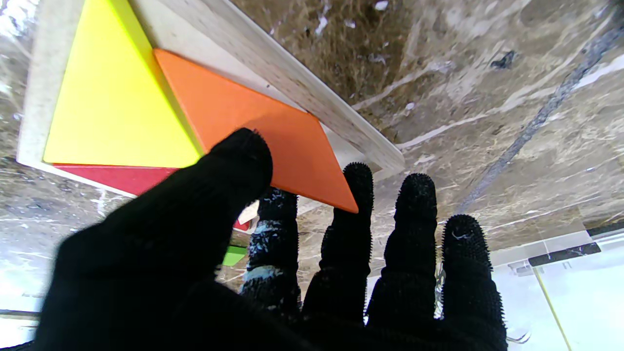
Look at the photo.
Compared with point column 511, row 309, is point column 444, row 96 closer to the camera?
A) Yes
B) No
A
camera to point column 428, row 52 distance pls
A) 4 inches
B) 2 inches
A
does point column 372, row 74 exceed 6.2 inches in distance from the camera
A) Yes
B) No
B
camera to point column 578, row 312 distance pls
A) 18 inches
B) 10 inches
B
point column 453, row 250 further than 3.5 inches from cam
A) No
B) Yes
B
